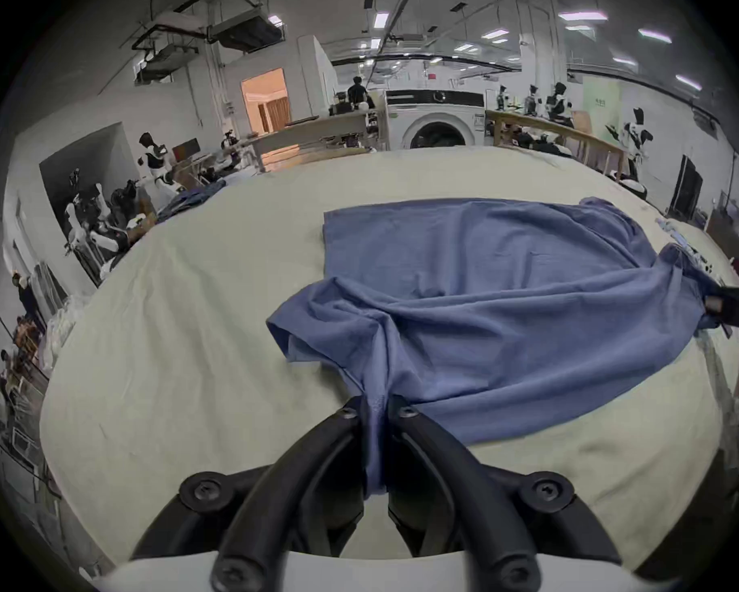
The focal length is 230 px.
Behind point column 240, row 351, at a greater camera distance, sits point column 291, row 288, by 0.051 metres.
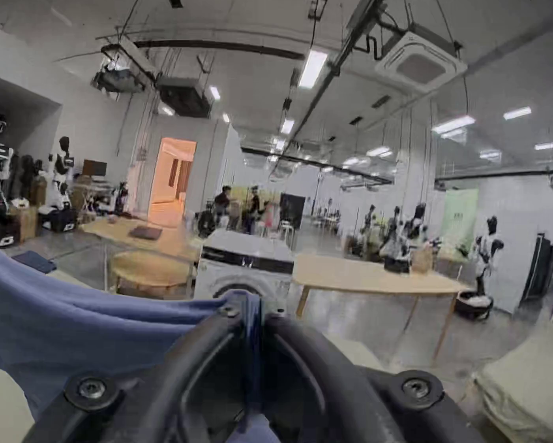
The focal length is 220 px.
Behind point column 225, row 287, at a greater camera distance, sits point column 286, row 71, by 4.625 metres.
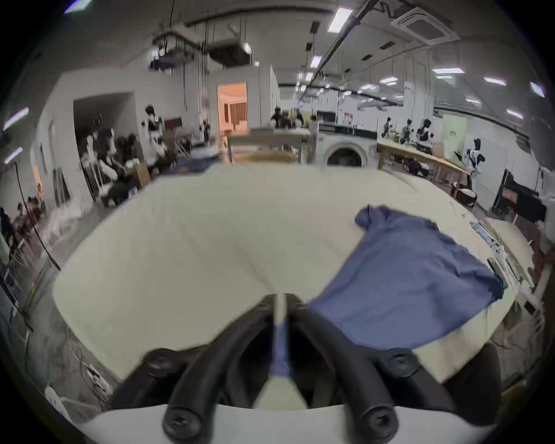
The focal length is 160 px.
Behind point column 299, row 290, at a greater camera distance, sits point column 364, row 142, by 0.969 metres.
